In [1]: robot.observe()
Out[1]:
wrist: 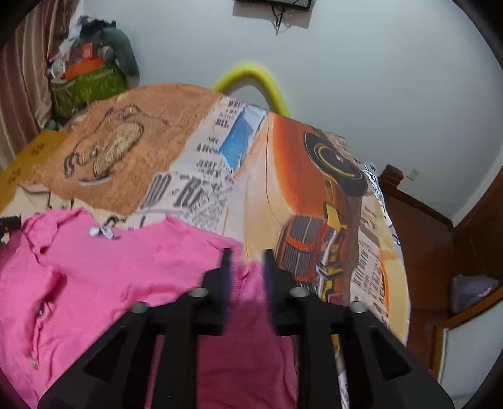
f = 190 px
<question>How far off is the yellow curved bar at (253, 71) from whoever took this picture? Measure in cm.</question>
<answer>90.2 cm</answer>
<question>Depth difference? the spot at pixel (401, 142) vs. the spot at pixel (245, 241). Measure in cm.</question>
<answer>75.8 cm</answer>
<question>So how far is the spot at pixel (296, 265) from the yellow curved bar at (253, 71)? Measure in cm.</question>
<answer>107.5 cm</answer>
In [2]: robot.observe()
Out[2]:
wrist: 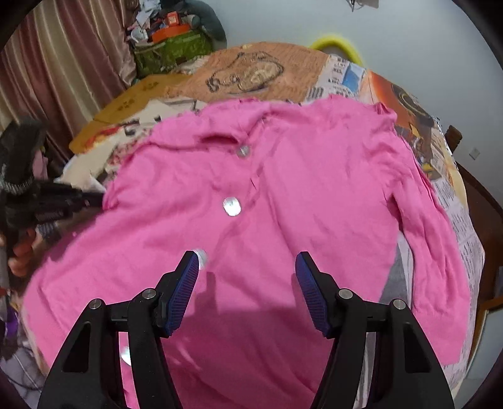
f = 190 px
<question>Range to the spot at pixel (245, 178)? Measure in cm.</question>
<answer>17.9 cm</answer>
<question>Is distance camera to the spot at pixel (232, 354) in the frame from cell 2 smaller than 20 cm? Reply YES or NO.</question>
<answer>YES</answer>
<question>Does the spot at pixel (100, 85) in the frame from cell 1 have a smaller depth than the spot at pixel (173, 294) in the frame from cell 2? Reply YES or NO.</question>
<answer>NO</answer>
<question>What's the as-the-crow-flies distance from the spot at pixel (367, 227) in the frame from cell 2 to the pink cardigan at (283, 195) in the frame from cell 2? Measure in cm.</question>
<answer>8.1 cm</answer>
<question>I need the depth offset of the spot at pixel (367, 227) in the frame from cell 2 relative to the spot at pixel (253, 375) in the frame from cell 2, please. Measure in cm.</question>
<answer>4.8 cm</answer>
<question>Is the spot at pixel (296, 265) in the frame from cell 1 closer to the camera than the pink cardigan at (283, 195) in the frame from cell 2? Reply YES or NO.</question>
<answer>NO</answer>
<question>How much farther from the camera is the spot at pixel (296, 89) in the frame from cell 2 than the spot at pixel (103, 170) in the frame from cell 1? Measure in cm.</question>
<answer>8.1 cm</answer>
